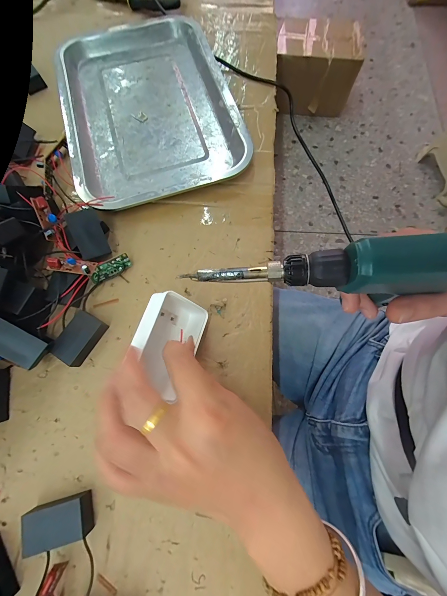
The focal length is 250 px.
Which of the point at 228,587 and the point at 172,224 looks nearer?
the point at 228,587

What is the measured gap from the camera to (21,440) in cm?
22.6

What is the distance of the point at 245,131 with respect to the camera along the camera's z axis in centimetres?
29.6

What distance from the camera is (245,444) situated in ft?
0.455

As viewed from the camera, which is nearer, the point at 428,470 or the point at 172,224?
the point at 428,470

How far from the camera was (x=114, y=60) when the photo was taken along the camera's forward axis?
14.48 inches

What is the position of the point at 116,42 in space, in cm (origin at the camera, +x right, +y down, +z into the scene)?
(-16.4, -39.3, 37.7)

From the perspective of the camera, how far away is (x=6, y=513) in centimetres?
21.1

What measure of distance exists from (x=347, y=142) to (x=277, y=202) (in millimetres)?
583

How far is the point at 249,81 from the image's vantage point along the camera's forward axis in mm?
346

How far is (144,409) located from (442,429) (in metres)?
0.204

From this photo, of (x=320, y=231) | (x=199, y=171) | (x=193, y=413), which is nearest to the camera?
(x=193, y=413)

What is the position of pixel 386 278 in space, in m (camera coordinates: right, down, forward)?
(0.089, -0.010, 0.134)

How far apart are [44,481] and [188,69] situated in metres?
0.526

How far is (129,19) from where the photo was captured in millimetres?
403

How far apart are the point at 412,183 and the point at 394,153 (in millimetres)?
201

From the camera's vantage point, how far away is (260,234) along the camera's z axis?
27.8 centimetres

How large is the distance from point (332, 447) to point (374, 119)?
1804 millimetres

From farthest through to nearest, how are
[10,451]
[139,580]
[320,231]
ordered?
[320,231] → [10,451] → [139,580]

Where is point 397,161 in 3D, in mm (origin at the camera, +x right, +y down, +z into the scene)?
(943, -741, 1330)

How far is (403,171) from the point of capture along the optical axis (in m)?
1.297

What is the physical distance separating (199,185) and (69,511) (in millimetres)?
326

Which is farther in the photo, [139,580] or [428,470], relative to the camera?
[139,580]
